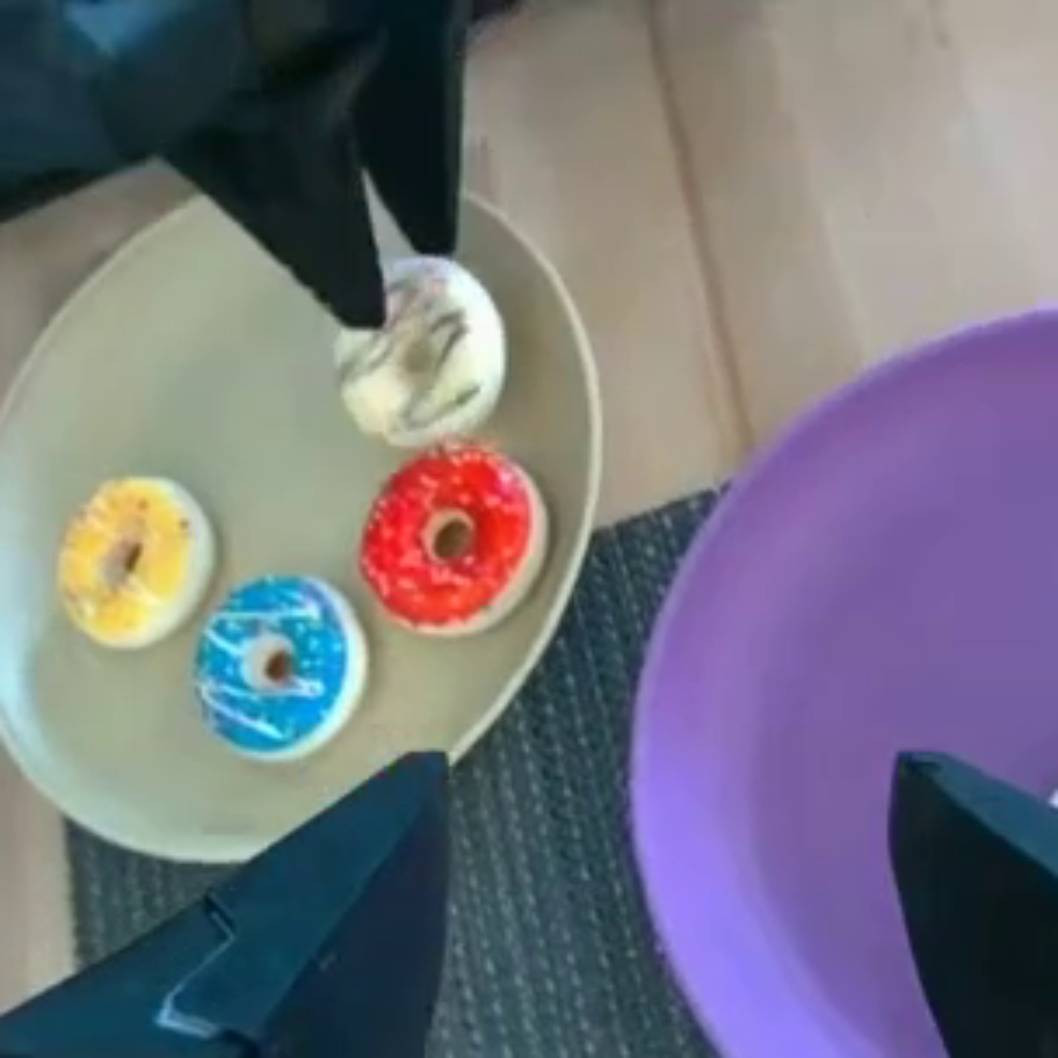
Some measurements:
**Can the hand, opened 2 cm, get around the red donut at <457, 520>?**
No.

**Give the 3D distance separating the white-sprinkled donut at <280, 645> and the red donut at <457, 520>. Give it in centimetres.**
Roughly 5.7 cm.

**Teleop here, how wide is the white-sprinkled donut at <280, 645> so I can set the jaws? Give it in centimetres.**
Roughly 4.7 cm.

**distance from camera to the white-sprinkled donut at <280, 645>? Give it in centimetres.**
Roughly 29.7 cm.

